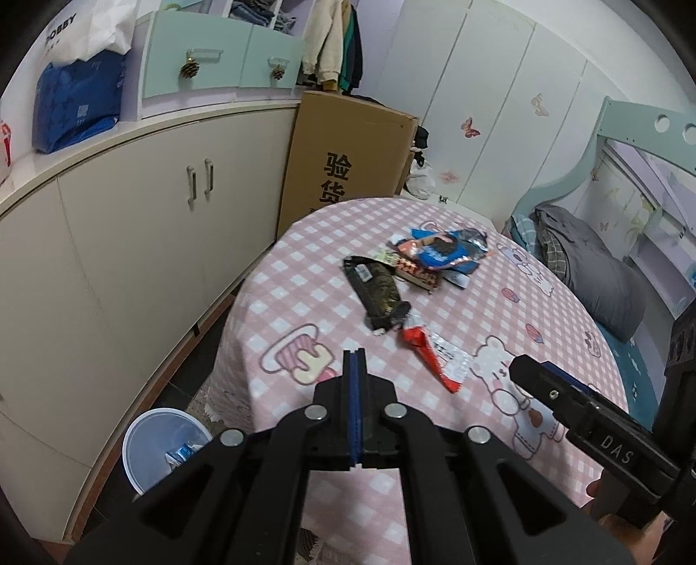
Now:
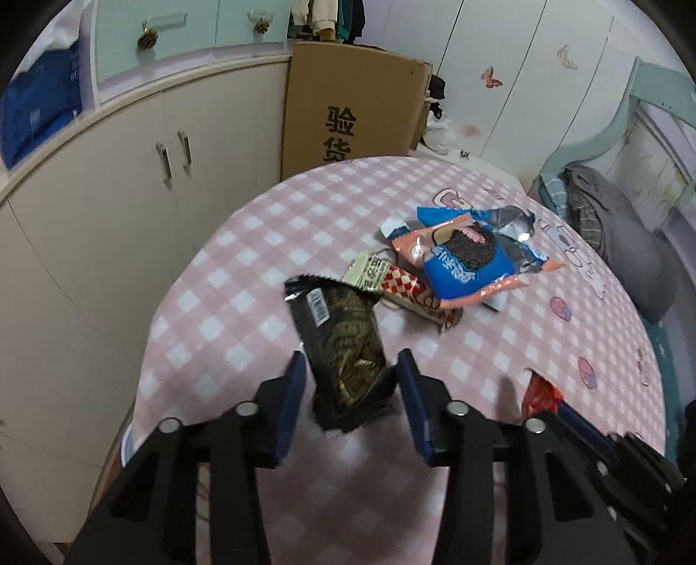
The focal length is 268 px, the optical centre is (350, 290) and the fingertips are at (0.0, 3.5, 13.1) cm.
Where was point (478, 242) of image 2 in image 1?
[448, 242]
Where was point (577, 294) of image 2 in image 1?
[525, 289]
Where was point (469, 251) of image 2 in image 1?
[443, 247]
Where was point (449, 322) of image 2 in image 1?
[434, 288]
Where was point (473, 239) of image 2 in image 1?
[445, 241]
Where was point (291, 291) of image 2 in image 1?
[346, 265]
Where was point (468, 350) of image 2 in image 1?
[447, 305]
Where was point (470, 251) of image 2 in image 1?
[444, 247]
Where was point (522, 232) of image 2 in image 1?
[479, 244]
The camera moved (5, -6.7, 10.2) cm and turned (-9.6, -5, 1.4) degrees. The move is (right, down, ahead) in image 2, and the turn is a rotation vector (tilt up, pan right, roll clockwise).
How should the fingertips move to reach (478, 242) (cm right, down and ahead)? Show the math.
Same point in image 1: (448, 242)
Lens distortion: small
Without the rotation = (448, 242) rotated by (9.6, 5, -1.4) degrees = (479, 188)
Parallax in y = 188 - 242 = -54 px
Pixels from centre = 188 - 290 = -102 px
Depth = (focal length * move down - pixels from centre * move ahead) / parallax = (268 * (-6.7) - (-102) * 10.2) / (-54) = (-1795.6 - (-1040.4)) / (-54) = -755.2 / (-54) = 14.0 cm
Right of the camera ≈ 7.4 cm
Down from the camera ≈ -2.8 cm
Offset = (right, down, depth) - fingertips = (7.4, -2.8, 14.0) - (0.0, 3.5, 13.1) = (7.4, -6.3, 0.9) cm
If I closed now, would that point be between the fingertips? no
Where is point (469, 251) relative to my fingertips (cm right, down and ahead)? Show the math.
Same point in image 1: (443, 247)
Lens distortion: small
Without the rotation = (443, 247) rotated by (9.6, 5, -1.4) degrees = (473, 194)
Parallax in y = 194 - 251 = -57 px
Pixels from centre = 194 - 290 = -96 px
Depth = (focal length * move down - pixels from centre * move ahead) / parallax = (268 * (-6.7) - (-96) * 10.2) / (-57) = (-1795.6 - (-979.2)) / (-57) = -816.4 / (-57) = 14.3 cm
Right of the camera ≈ 7.0 cm
Down from the camera ≈ -2.3 cm
Offset = (right, down, depth) - fingertips = (7.0, -2.3, 14.3) - (0.0, 3.5, 13.1) = (7.0, -5.8, 1.2) cm
If I closed now, would that point be between the fingertips? no
